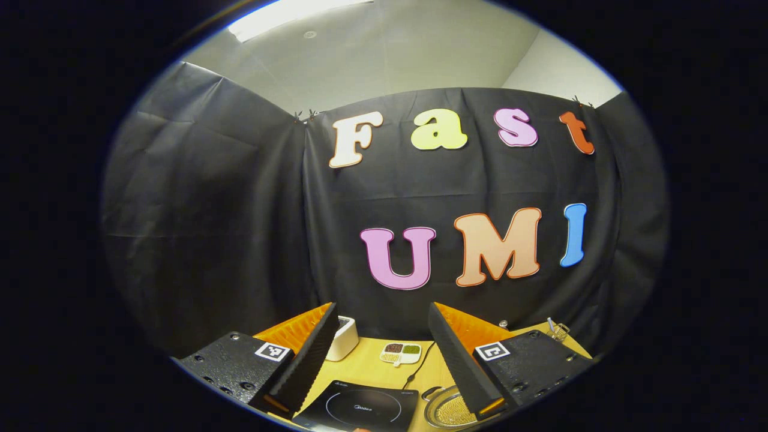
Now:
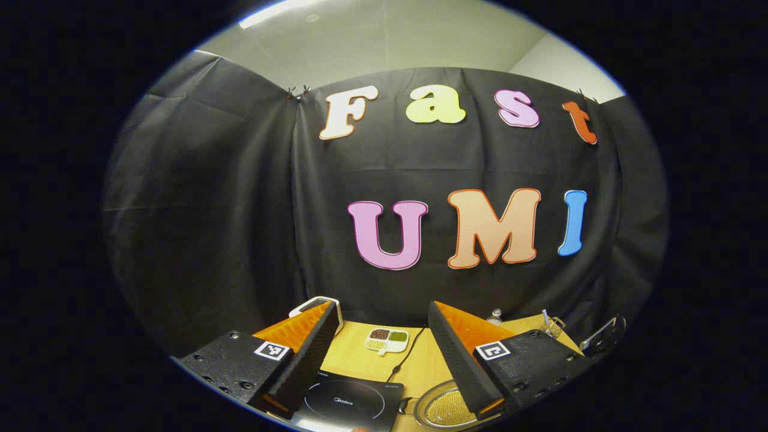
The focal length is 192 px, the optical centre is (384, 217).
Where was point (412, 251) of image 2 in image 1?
[422, 272]
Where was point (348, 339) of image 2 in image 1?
[364, 354]
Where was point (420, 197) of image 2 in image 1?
[428, 223]
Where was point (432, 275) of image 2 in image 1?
[441, 293]
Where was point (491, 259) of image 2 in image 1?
[496, 276]
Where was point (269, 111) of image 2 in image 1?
[278, 138]
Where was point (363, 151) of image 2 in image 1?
[372, 180]
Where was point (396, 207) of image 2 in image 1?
[406, 234]
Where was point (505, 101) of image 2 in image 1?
[504, 121]
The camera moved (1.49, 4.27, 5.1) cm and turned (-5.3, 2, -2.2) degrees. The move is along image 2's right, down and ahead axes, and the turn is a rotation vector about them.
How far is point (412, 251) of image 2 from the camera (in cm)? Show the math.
Match in image 1: (422, 272)
Lens distortion: too large to triangulate
Depth by eye ≈ 68.2 cm
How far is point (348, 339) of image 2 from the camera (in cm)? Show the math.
Match in image 1: (364, 354)
Lens distortion: too large to triangulate
Depth by eye ≈ 59.4 cm
